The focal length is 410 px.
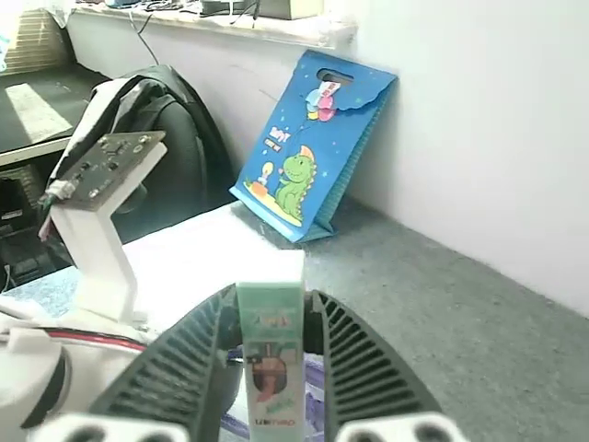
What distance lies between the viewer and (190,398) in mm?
83

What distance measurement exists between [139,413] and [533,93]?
1.514 ft

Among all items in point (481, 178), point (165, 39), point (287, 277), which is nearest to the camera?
point (287, 277)

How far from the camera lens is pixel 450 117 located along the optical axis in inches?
19.83

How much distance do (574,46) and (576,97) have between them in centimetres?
4.6

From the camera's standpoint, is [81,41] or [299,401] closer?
[299,401]

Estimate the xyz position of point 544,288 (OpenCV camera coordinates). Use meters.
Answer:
(0.282, 0.079, 0.490)

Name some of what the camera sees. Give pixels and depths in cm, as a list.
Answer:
- blue gift bag (307, 147): 60.9 cm

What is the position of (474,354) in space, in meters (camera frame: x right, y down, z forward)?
(0.174, 0.135, 0.426)

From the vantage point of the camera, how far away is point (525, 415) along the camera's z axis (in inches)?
14.48

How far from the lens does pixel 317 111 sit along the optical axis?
610mm

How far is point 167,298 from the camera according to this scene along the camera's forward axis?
525mm

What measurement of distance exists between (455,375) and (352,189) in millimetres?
360

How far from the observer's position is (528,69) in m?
0.415

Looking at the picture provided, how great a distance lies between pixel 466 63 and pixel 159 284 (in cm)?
46.0

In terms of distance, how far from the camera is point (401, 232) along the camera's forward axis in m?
0.613

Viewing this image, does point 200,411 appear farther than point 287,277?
No

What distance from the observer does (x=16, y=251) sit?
1656 millimetres
